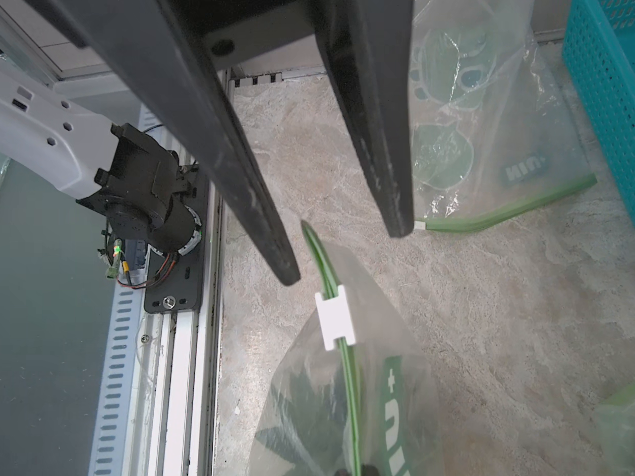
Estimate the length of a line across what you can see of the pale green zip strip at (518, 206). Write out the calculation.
Physical size: about 19.5 cm
Edges: (429, 230), (580, 190)
Size in pixels = sqrt((580 - 429)^2 + (230 - 190)^2) = 156 px
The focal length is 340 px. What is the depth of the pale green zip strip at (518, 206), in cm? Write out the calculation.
Distance from the camera = focal length * physical size / size in pixels = 340 * 19.5 / 156 = 42.5 cm
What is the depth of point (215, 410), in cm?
40.6
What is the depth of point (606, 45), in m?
0.368
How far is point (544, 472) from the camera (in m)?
0.347
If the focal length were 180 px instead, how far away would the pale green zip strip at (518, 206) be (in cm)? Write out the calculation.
Distance from the camera = focal length * physical size / size in pixels = 180 * 19.5 / 156 = 22.5 cm
